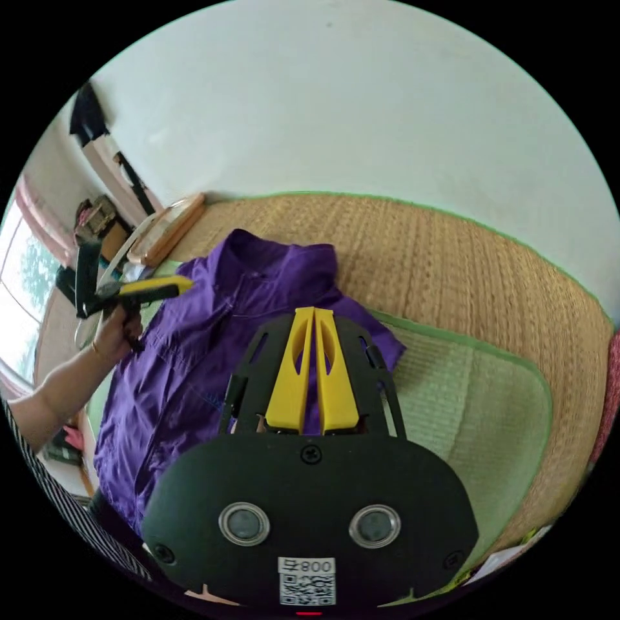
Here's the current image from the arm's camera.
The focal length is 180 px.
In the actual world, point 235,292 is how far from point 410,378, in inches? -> 11.8 inches
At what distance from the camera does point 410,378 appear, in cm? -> 19.2 centimetres
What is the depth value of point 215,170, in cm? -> 42.9 centimetres
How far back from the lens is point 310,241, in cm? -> 32.3 centimetres
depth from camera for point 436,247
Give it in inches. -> 10.1 inches
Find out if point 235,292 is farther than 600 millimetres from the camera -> No
